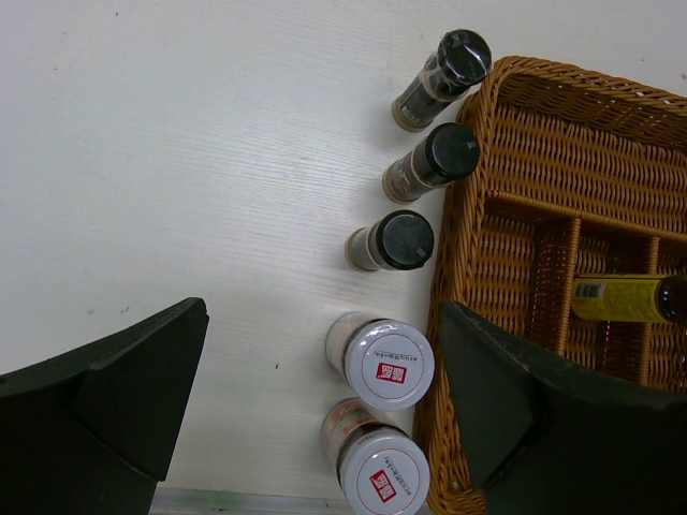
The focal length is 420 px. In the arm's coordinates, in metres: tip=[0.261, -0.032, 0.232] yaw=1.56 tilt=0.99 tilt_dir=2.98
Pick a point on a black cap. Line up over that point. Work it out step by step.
Black cap: at (404, 238)
Going straight down, the gripper lands at: (272, 302)
Offset right in the picture ≈ 0.077 m
Offset up in the picture ≈ 0.043 m
Picture right, in the arm's axes = (cos(yaw), sin(yaw)) = (cos(1.56), sin(1.56)) = (0.011, 1.000)
Picture up, in the arm's axes = (-sin(yaw), cos(yaw)) = (-1.000, 0.011)
Move = offset right * picture right + offset up * picture up = 0.077 * (0.011, 1.000) + 0.043 * (-1.000, 0.011) = (-0.042, 0.077) m
Target = tip + move = (0.261, -0.032) + (-0.042, 0.077) = (0.219, 0.045) m
Length of the move = sqrt((-0.042)^2 + 0.077^2) = 0.088 m
Already lined up (within 0.02 m)? 0.088 >= 0.02, so no
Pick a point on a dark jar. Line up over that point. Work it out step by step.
Dark jar: at (458, 64)
Going straight down, the gripper lands at: (272, 302)
Offset right in the picture ≈ 0.116 m
Offset up in the picture ≈ 0.165 m
Picture right, in the arm's axes = (cos(yaw), sin(yaw)) = (cos(1.56), sin(1.56)) = (0.011, 1.000)
Picture up, in the arm's axes = (-sin(yaw), cos(yaw)) = (-1.000, 0.011)
Move = offset right * picture right + offset up * picture up = 0.116 * (0.011, 1.000) + 0.165 * (-1.000, 0.011) = (-0.164, 0.118) m
Target = tip + move = (0.261, -0.032) + (-0.164, 0.118) = (0.097, 0.086) m
Length of the move = sqrt((-0.164)^2 + 0.118^2) = 0.202 m
Already lined up (within 0.02 m)? 0.202 >= 0.02, so no
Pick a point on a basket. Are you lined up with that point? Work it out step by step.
Basket: at (575, 190)
Going straight down, the gripper lands at: (272, 302)
Offset right in the picture ≈ 0.299 m
Offset up in the picture ≈ 0.112 m
Picture right, in the arm's axes = (cos(yaw), sin(yaw)) = (cos(1.56), sin(1.56)) = (0.011, 1.000)
Picture up, in the arm's axes = (-sin(yaw), cos(yaw)) = (-1.000, 0.011)
Move = offset right * picture right + offset up * picture up = 0.299 * (0.011, 1.000) + 0.112 * (-1.000, 0.011) = (-0.109, 0.300) m
Target = tip + move = (0.261, -0.032) + (-0.109, 0.300) = (0.152, 0.268) m
Length of the move = sqrt((-0.109)^2 + 0.300^2) = 0.319 m
Lined up (within 0.02 m)? 0.319 >= 0.02, so no
